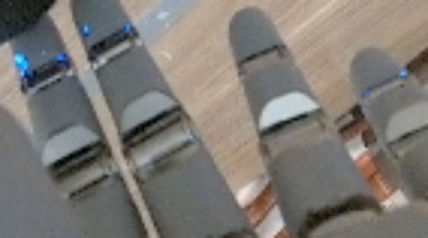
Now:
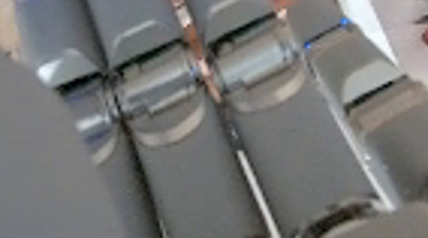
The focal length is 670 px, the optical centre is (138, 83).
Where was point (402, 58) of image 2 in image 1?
out of view
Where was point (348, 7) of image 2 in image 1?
out of view
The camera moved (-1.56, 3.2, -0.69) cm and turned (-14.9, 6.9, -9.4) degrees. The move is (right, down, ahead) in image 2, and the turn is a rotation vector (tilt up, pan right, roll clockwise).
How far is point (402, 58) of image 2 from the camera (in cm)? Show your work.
Same point in image 1: out of view, so can't triangulate
Estimated depth ≈ 45.4 cm
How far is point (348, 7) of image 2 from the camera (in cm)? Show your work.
Same point in image 1: out of view, so can't triangulate
Estimated depth ≈ 47.2 cm
